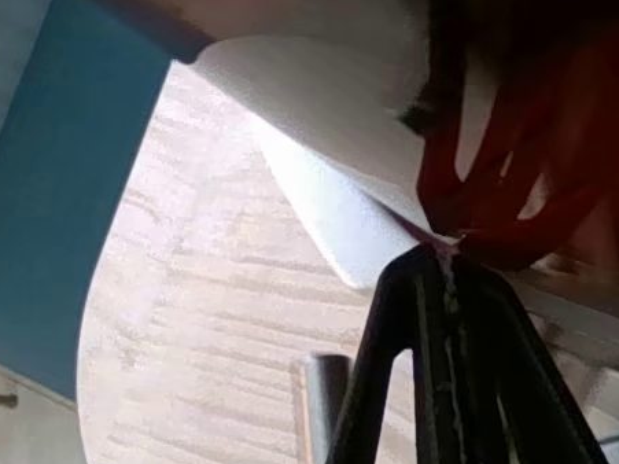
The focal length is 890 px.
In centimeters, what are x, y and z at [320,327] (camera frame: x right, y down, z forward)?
(0.5, 4.4, 40.7)

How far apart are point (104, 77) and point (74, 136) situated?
80mm

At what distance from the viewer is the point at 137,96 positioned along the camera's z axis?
1048 mm

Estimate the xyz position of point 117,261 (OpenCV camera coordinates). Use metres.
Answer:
(-0.106, 0.017, 0.499)

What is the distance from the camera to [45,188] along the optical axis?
3.644 feet

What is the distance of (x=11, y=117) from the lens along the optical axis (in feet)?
3.876

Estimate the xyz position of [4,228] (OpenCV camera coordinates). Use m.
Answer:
(-0.381, -0.002, 1.140)

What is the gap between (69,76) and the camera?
1.139 m

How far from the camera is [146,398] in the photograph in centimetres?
45.9

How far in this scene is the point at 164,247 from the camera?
480 millimetres

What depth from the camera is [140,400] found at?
46.1 cm

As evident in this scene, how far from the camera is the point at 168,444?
441mm

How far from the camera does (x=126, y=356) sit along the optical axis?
1.560 ft
